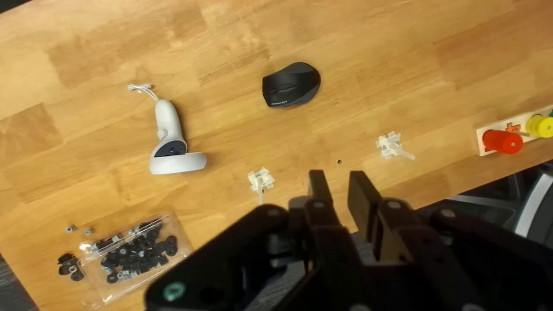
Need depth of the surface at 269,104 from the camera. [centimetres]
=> ~55.1 cm.
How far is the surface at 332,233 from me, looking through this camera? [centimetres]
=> ~10.1 cm.
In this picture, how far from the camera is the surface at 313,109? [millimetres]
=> ~577 mm.
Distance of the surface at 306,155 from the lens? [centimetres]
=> ~59.9 cm.
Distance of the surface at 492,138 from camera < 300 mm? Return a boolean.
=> False
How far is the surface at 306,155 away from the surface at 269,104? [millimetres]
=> ~121 mm.
